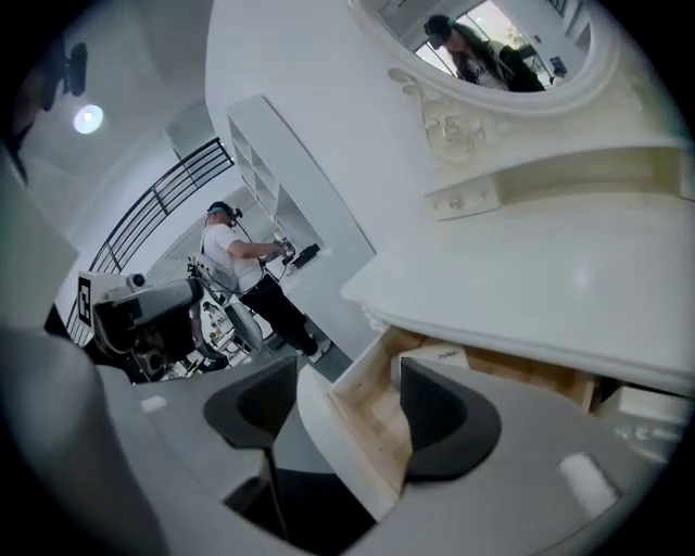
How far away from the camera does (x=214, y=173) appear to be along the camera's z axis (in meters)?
2.10

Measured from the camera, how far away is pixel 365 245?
1.00 m

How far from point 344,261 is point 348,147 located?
58.8cm

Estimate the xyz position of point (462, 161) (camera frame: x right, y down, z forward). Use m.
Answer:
(0.275, -0.285, 0.303)

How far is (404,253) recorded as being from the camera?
0.37 metres

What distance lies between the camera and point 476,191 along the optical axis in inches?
10.08

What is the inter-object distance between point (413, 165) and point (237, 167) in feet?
10.61

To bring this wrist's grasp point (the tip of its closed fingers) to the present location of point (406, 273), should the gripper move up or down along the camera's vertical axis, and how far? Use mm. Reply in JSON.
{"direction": "up", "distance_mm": 62}

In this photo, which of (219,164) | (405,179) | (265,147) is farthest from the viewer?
(219,164)

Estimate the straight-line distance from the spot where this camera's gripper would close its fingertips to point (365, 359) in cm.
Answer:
19.6

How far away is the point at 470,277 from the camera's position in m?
0.19

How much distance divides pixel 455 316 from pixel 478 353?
0.12 m

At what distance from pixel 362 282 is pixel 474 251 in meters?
0.24

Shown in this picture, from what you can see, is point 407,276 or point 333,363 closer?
point 407,276

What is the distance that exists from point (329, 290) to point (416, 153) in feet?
2.52

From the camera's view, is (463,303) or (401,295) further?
(401,295)

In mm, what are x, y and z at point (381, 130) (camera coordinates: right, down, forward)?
(102, -468, 412)

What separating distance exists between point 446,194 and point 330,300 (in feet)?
2.58

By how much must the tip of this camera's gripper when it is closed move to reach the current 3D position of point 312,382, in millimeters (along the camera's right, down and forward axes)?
(-57, 126, 141)

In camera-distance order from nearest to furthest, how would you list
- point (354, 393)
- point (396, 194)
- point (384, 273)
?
point (354, 393), point (384, 273), point (396, 194)

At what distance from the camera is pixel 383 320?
26.4 centimetres

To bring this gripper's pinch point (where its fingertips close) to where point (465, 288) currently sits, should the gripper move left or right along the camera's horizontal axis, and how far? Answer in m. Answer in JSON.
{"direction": "right", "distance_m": 0.158}

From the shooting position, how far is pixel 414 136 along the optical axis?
1.166 feet

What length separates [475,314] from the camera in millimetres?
152

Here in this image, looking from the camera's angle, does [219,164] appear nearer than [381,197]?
No

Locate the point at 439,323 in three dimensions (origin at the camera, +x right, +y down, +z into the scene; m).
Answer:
(0.106, 0.054, 0.176)

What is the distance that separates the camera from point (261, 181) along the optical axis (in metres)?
1.16
